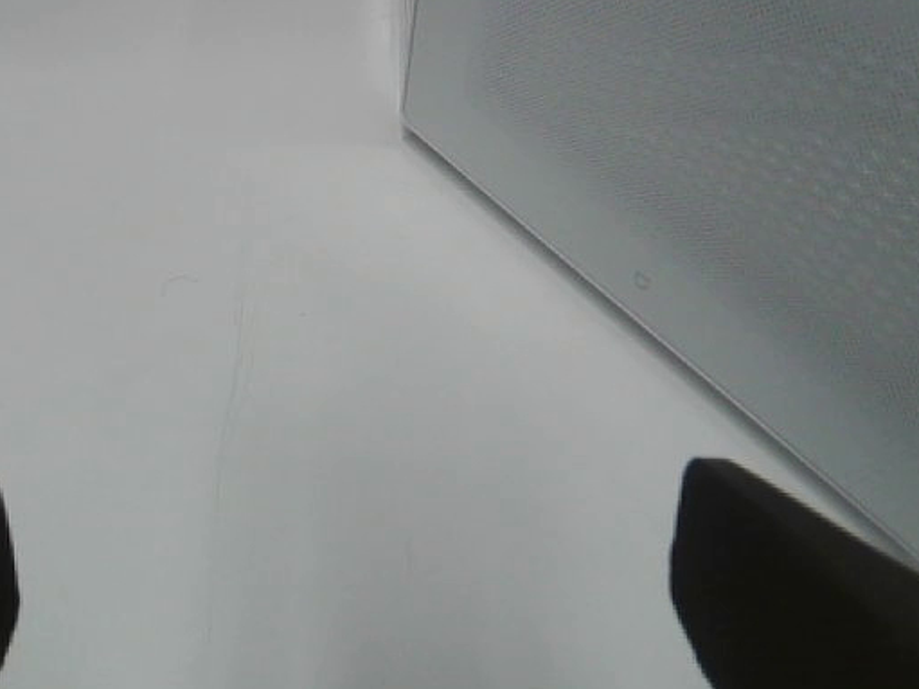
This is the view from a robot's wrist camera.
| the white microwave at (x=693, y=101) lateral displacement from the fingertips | Right: 13.8 cm. |
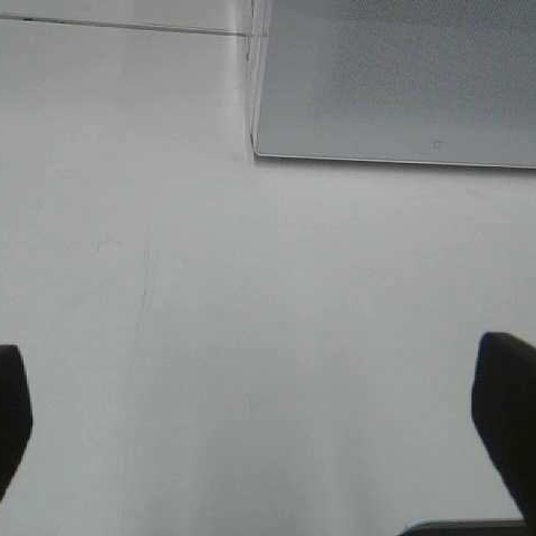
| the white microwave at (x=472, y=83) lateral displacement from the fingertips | Right: 19.0 cm. |
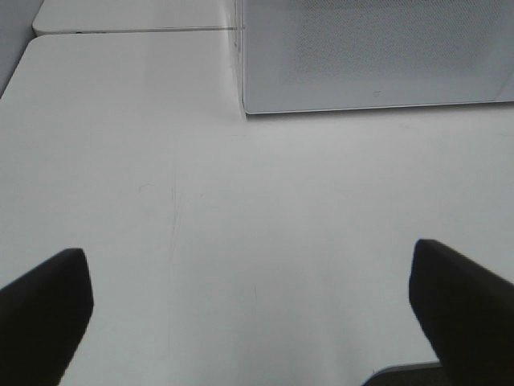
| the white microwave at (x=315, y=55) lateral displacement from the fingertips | Right: 7.4 cm. |
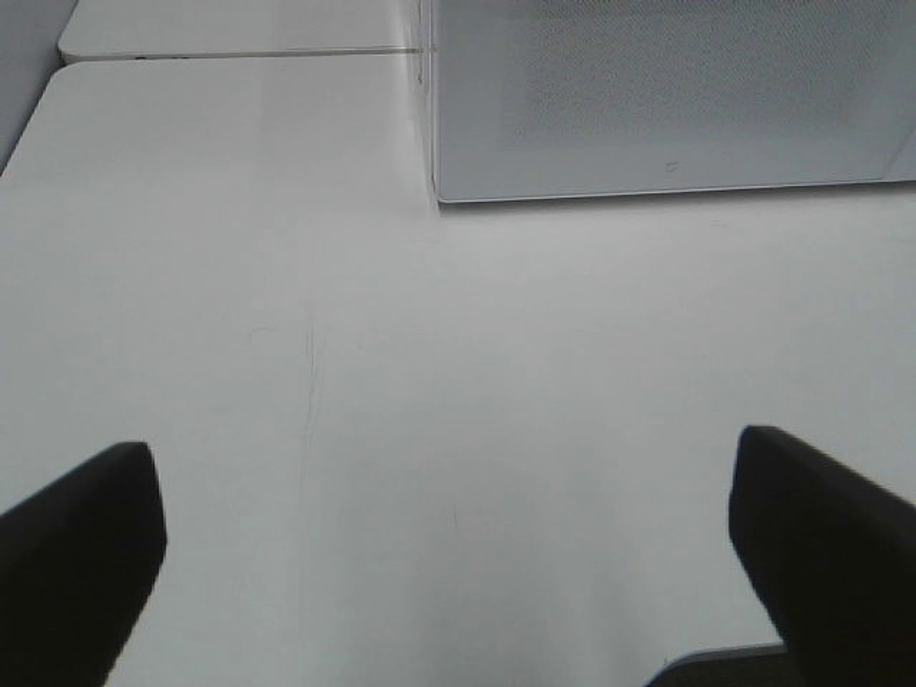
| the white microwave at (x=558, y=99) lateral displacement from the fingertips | Right: 7.2 cm. |
